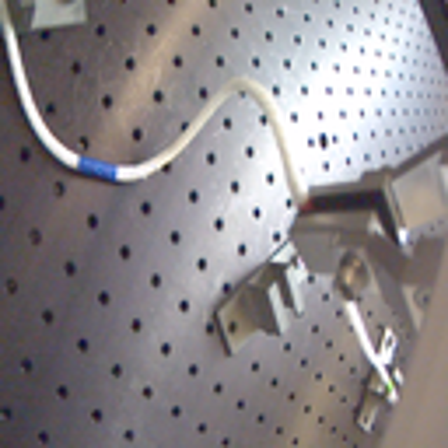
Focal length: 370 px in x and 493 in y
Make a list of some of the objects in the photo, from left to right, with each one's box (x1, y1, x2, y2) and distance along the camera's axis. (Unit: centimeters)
1. metal bracket: [217, 242, 308, 354]; 25.2 cm
2. metal bracket: [357, 329, 399, 434]; 36.9 cm

